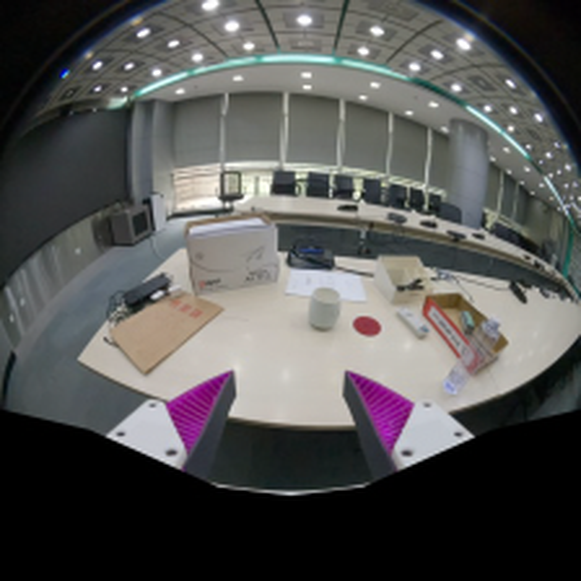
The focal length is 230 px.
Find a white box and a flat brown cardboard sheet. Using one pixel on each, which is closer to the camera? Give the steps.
White box: pixel (232, 252), depth ≈ 73.7 cm
Flat brown cardboard sheet: pixel (167, 330), depth ≈ 59.6 cm
Comparison: 59.6 < 73.7
Closer to the camera: flat brown cardboard sheet
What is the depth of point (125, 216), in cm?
279.8
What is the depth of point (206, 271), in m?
0.73
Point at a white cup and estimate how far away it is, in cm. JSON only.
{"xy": [325, 307], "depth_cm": 60.6}
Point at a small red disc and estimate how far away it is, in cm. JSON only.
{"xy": [369, 328], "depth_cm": 66.7}
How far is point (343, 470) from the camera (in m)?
0.85
